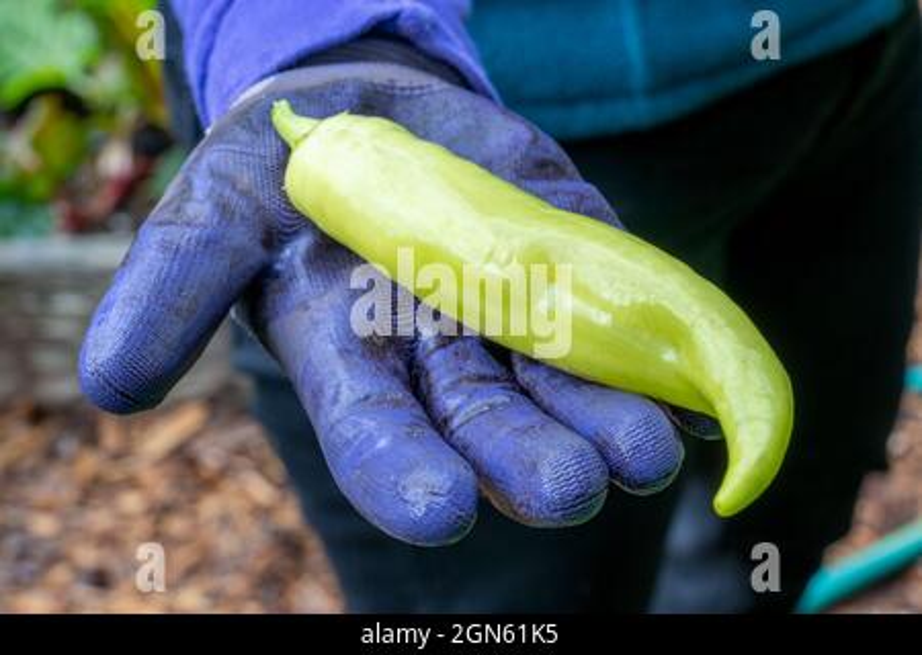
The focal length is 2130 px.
Q1. What's the grasp width for the yellow pepper at pixel x=605, y=285 in inches? Return JSON.
A1. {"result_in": 1.6}

Q2. How wide does the purple gardening glove at pixel x=351, y=379 measure in inches? Return JSON.
A2. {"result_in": 3.9}

Q3. At what distance from the camera does the purple gardening glove at pixel x=351, y=379 appear in inches? Return JSON.
A3. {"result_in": 22.7}

Q4. What size is the yellow pepper at pixel x=605, y=285 along its longest edge in inches? Return JSON.
A4. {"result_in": 6.7}

Q5. How far off is the yellow pepper at pixel x=605, y=285 from the purple gardening glove at pixel x=351, y=379 in inches? Return JSON.
A5. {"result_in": 3.1}

